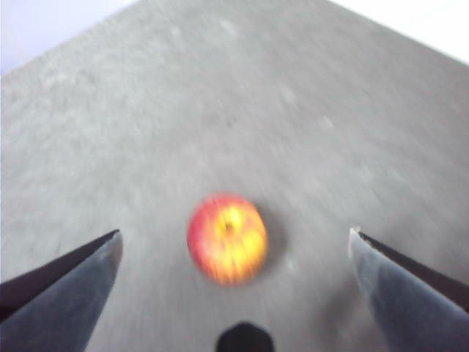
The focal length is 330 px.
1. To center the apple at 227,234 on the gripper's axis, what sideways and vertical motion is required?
left 10 millimetres; down 71 millimetres
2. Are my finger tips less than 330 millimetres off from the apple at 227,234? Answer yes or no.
yes
